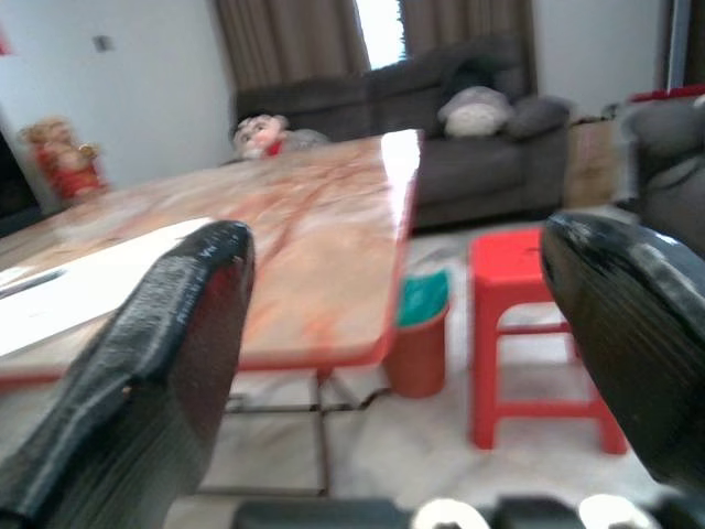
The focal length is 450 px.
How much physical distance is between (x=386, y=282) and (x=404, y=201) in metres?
0.22

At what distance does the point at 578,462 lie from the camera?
934 mm

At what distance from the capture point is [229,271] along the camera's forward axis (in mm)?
77

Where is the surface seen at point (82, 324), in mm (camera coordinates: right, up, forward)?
(-242, -61, 401)

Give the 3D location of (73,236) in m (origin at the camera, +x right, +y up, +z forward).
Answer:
(-0.497, 0.037, 0.797)

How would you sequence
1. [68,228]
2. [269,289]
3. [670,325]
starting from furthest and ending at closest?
[68,228]
[269,289]
[670,325]

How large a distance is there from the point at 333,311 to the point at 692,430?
0.27 m

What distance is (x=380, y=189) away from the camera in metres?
0.62

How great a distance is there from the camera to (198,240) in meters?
0.08

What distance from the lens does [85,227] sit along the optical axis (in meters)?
0.84

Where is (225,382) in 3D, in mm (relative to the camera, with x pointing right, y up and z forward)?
(-23, -23, 81)

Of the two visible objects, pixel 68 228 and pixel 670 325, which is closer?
pixel 670 325

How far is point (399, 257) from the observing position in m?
0.40

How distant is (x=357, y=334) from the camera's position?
29.3 centimetres

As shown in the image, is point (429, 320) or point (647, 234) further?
point (429, 320)

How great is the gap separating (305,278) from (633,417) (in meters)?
0.33

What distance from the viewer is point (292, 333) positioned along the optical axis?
0.31 meters

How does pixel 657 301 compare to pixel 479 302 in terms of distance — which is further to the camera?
pixel 479 302

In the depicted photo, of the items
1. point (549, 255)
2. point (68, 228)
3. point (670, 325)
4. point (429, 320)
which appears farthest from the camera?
point (429, 320)

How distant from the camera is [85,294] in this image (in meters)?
0.43

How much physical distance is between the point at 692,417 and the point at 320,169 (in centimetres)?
80.7

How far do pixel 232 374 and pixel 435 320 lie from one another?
1.07 meters

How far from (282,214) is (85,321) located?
10.80 inches
